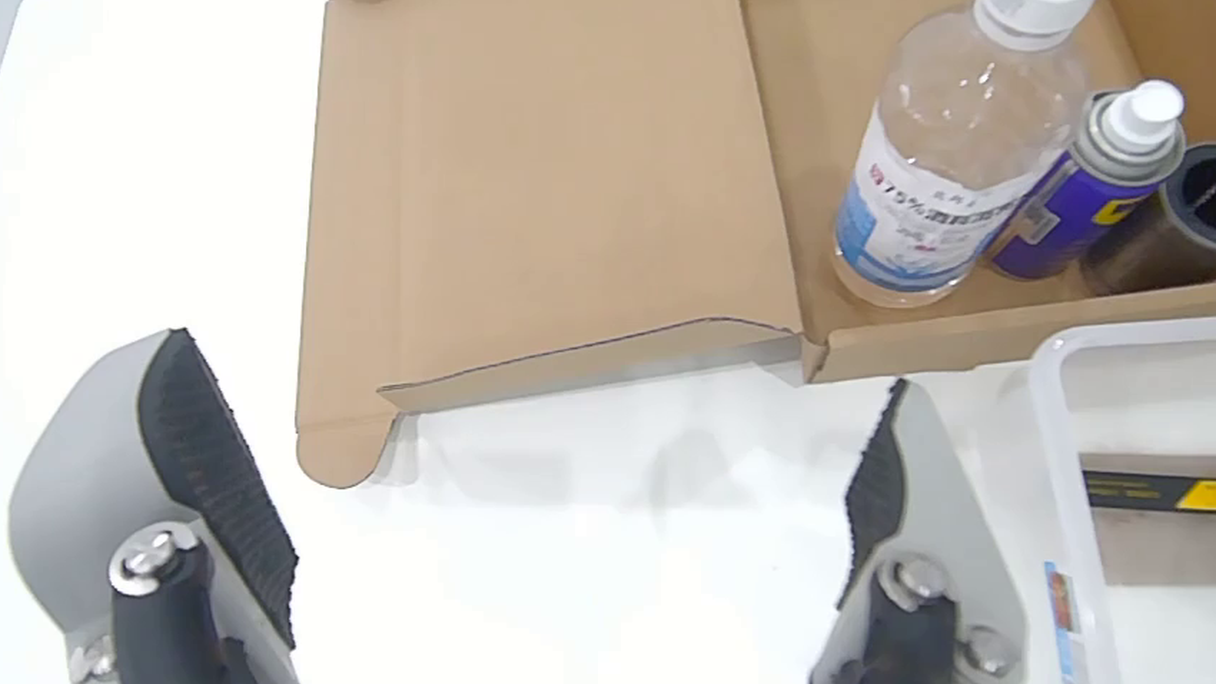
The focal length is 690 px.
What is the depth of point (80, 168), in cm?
48.1
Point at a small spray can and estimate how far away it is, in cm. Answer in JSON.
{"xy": [1132, 140], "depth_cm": 24.2}
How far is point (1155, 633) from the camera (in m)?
0.284
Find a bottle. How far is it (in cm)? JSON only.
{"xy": [986, 88], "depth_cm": 21.1}
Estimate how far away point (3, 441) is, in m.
0.430
